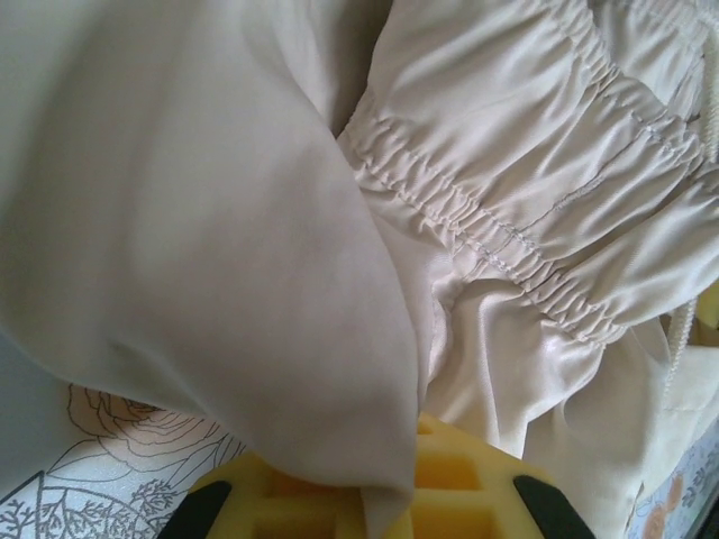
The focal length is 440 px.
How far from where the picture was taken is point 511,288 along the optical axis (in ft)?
0.51

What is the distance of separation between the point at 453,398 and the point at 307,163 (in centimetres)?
9.1

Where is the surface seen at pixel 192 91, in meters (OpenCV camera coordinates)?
(-0.035, -0.037, 0.089)

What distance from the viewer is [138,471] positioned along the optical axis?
10.0 cm

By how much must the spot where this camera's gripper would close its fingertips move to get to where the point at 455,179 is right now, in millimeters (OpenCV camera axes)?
(26, -62, 40)

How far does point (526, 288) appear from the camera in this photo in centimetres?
15.5

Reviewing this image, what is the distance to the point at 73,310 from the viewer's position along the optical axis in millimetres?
79

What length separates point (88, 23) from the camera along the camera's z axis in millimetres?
86

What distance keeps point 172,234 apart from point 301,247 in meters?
0.02

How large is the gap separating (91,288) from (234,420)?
37 mm

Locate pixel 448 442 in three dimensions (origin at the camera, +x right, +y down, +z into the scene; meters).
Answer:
(0.014, 0.029, 0.074)

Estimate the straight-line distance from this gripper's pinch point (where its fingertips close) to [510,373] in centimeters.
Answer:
7.8

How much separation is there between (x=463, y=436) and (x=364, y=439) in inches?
0.77

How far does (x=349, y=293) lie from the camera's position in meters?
0.08

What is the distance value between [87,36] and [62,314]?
0.06 meters

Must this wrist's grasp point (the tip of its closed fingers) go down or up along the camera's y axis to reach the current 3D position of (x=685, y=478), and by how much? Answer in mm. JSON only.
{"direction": "down", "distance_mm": 128}

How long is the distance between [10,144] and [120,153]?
0.02 meters

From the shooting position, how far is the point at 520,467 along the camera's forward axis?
0.07 m

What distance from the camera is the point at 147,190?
0.08 meters

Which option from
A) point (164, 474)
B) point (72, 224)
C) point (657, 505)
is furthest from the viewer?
point (657, 505)

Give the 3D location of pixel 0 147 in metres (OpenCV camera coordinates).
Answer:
(-0.069, -0.023, 0.083)

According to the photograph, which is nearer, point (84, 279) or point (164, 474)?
point (84, 279)

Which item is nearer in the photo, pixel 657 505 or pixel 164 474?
pixel 164 474

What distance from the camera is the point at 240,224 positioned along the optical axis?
0.277 feet

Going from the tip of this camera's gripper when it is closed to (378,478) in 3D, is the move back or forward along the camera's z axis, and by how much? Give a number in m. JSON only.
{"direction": "back", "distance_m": 0.028}

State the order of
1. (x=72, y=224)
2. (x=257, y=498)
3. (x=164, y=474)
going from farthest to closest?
(x=164, y=474)
(x=72, y=224)
(x=257, y=498)
